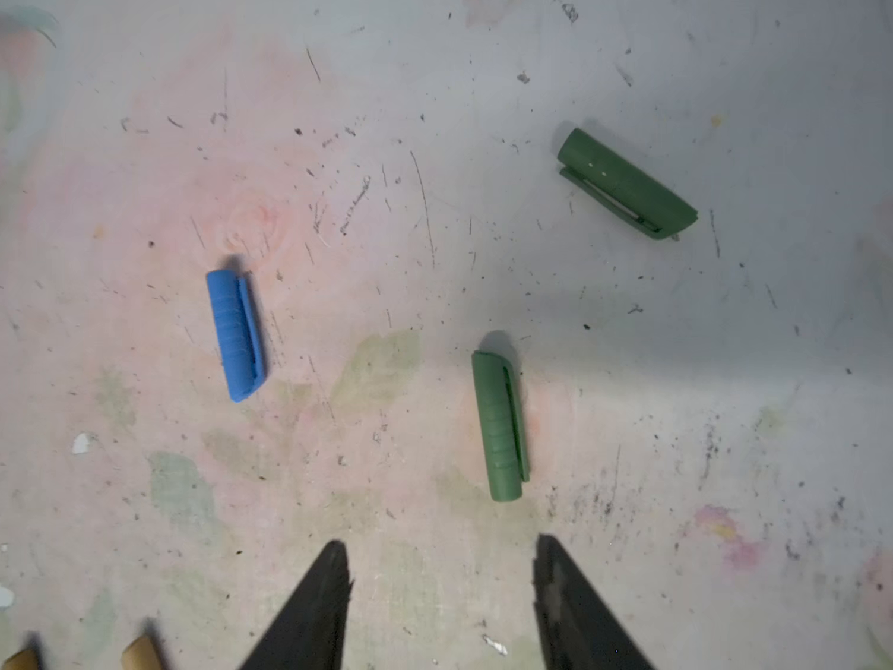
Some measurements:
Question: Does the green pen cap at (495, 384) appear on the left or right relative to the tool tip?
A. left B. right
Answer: B.

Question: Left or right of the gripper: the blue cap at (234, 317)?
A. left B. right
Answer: A.

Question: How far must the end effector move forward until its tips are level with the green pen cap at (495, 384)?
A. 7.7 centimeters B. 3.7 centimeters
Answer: A.

